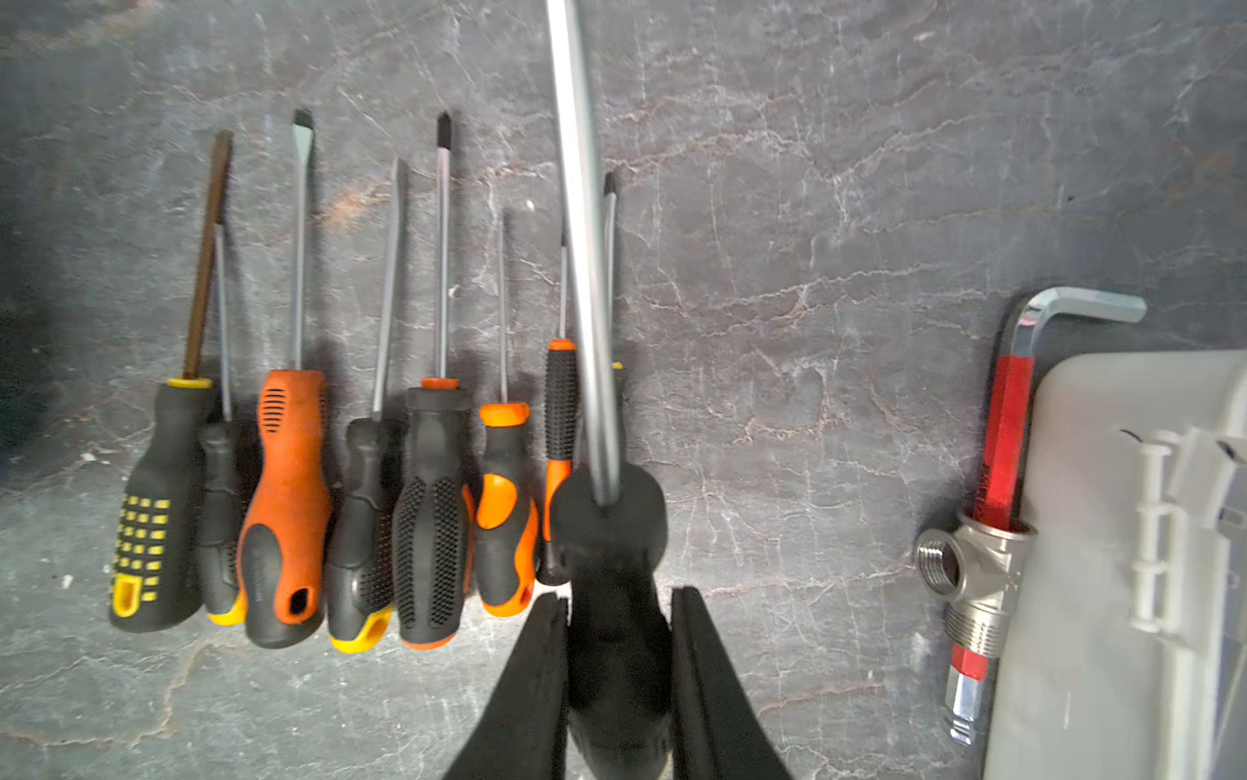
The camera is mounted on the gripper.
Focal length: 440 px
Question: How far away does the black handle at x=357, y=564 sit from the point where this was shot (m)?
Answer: Its depth is about 0.169 m.

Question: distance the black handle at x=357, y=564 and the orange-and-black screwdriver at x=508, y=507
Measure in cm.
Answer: Looks like 6.1 cm.

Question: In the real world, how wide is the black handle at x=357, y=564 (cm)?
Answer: Roughly 2.2 cm.

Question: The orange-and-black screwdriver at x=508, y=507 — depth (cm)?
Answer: The orange-and-black screwdriver at x=508, y=507 sits about 17.2 cm away.

